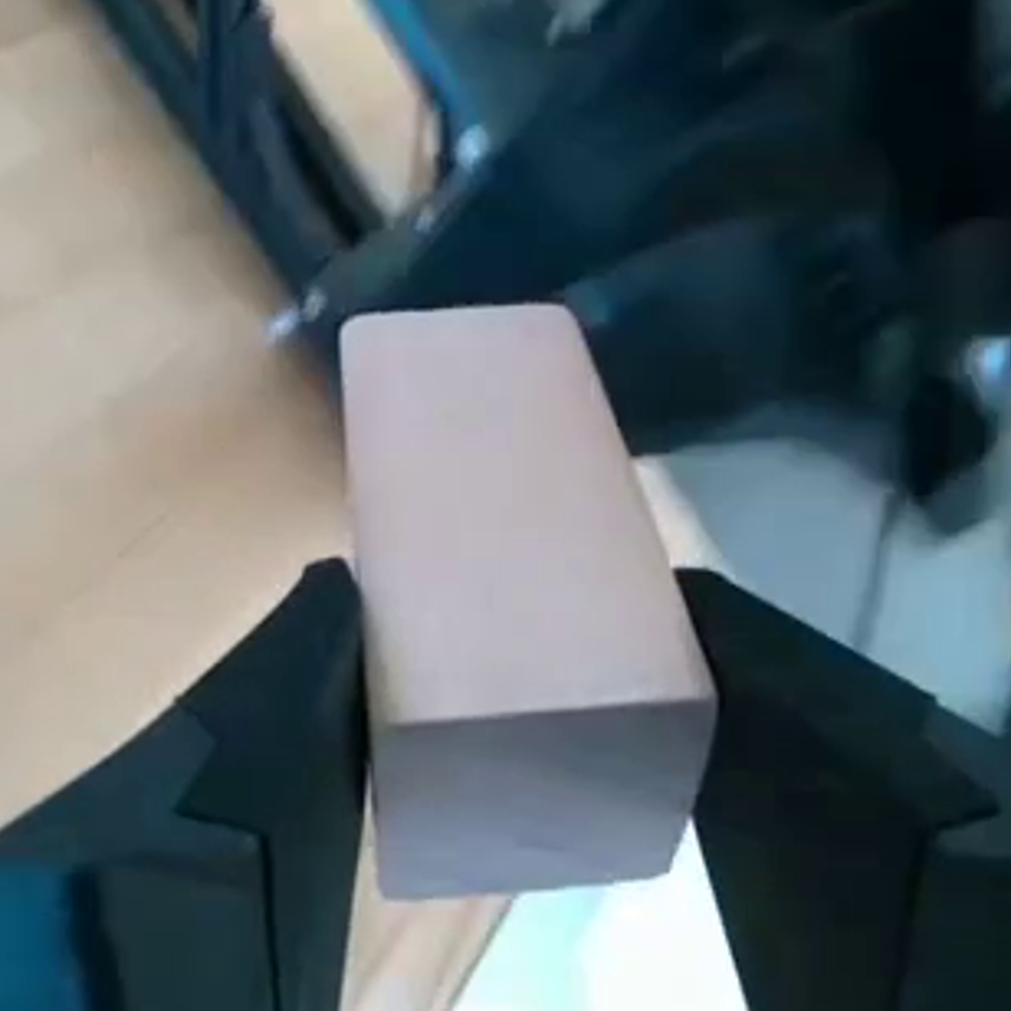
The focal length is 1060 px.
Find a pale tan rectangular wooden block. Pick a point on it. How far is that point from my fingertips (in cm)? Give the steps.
Where the fingertips would meet: pixel (509, 639), depth ≈ 10.9 cm
Pale tan rectangular wooden block: pixel (543, 684), depth ≈ 8.9 cm
Forward = object depth − fingertip depth = 8.9 − 10.9 = -2.0 cm
Right of the fingertips ≈ 0.1 cm
Down from the fingertips ≈ 0.0 cm
Total distance = √(forward² + right² + down²) = √((-2.0)² + 0.1² + 0.0²) = 2.0 cm
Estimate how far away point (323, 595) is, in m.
0.10
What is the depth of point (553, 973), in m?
0.41
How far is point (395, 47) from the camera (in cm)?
62.4
